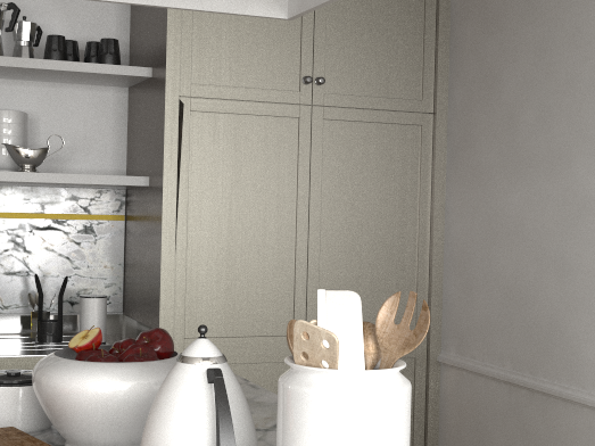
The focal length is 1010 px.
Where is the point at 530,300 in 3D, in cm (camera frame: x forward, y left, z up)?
(317, -73, -24)

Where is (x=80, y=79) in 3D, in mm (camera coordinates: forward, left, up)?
(3526, 764, 506)

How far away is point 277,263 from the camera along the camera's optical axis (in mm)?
3448

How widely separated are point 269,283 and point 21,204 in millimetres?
948

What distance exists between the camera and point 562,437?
302 centimetres

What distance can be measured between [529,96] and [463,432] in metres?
1.18

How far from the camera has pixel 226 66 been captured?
3.36 m

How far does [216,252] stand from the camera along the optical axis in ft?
11.0

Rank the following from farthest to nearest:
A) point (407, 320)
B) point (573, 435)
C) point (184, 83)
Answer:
1. point (184, 83)
2. point (573, 435)
3. point (407, 320)

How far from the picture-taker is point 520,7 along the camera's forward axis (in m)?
3.25

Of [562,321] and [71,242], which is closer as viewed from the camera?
[562,321]

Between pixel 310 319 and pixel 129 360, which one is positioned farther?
pixel 310 319

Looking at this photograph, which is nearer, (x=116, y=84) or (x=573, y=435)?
(x=573, y=435)

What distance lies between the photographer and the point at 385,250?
3606 mm

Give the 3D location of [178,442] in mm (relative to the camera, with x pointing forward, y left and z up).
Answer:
(1372, 163, -298)

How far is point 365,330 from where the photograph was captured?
1384 mm

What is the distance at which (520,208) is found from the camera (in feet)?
10.6

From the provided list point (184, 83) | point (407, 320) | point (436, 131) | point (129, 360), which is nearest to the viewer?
point (407, 320)

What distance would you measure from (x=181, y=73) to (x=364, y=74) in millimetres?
671

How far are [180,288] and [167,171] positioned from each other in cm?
39

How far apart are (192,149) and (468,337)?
115cm

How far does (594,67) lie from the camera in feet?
9.55

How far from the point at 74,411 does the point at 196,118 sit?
6.13 feet
